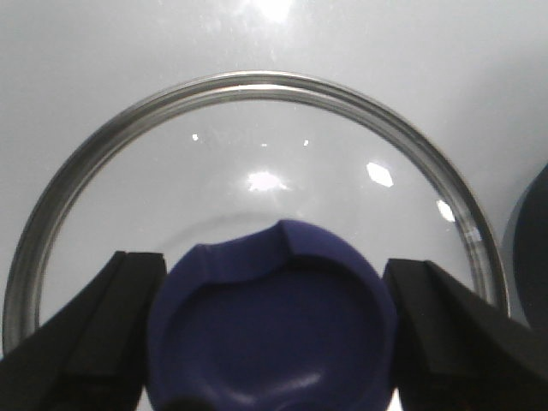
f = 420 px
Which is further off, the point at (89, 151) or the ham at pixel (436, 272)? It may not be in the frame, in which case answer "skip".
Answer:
skip
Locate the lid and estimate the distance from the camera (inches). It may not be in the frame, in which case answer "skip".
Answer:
(258, 197), 9.4 inches
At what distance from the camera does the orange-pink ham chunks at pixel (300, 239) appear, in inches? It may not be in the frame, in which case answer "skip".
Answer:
skip
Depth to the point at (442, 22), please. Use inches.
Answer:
about 9.9 inches
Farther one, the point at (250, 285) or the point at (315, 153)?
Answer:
the point at (315, 153)
